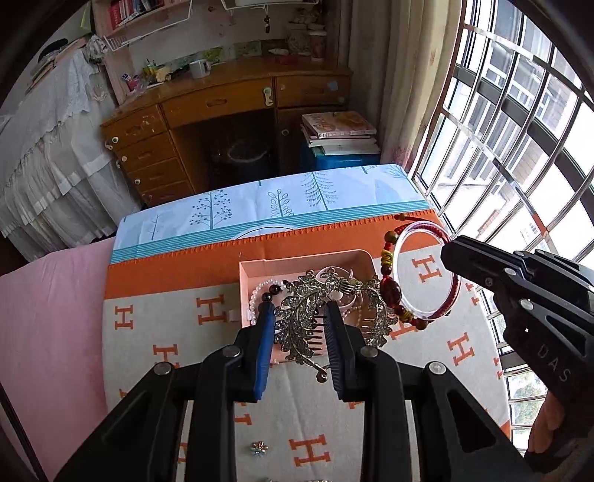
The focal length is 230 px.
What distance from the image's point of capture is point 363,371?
7.1cm

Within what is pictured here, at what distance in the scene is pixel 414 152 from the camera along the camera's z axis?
0.606m

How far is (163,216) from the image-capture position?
1.348ft

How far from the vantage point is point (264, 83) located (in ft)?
2.445

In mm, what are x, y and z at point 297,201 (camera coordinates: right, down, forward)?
(4, -93, 418)

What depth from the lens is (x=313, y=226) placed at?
0.387 metres

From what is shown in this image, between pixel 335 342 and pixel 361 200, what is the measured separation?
1.219 ft

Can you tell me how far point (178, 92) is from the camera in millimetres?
682

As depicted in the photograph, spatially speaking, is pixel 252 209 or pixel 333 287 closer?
pixel 333 287

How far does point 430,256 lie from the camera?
351 millimetres

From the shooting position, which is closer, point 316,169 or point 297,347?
point 297,347

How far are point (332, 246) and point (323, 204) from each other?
0.092 meters

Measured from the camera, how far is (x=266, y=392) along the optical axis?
0.255m

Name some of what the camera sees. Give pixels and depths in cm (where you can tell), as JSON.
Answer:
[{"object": "flower charm", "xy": [258, 448]}, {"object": "pink box", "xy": [297, 265], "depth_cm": 31.6}, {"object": "orange blanket", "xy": [167, 267], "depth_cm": 35.0}, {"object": "rhinestone hair comb", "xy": [297, 318], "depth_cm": 13.1}]

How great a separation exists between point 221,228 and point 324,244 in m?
0.183

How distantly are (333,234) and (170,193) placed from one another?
3.700ft

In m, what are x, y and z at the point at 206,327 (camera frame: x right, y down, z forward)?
(-0.129, 0.110, 0.300)

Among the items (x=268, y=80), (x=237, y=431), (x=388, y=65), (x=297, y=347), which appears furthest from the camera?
(x=268, y=80)
